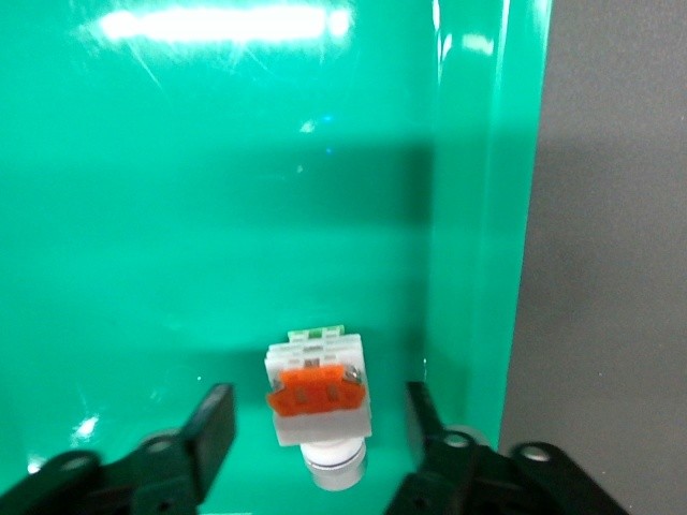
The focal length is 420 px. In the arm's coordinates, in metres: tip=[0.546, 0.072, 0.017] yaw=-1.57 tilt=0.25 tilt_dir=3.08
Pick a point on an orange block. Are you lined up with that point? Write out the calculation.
Orange block: at (319, 402)
Going straight down, the gripper lands at: (320, 419)
Gap right in the picture ≈ 0.000 m
Gap up in the picture ≈ 0.012 m
Picture right, in the arm's axes = (cos(yaw), sin(yaw)) = (cos(-1.57), sin(-1.57)) = (0.001, -1.000)
Picture up, in the arm's axes = (-sin(yaw), cos(yaw)) = (1.000, 0.001)
Move = gap right × picture right + gap up × picture up = 0.000 × (0.001, -1.000) + 0.012 × (1.000, 0.001) = (0.012, 0.000) m
New position = tip + move = (0.546, 0.072) + (0.012, 0.000) = (0.558, 0.072) m
Length of the move = √(0.012² + 0.000²) = 0.012 m
Lined up (within 0.02 m)? 0.012 < 0.02, so yes
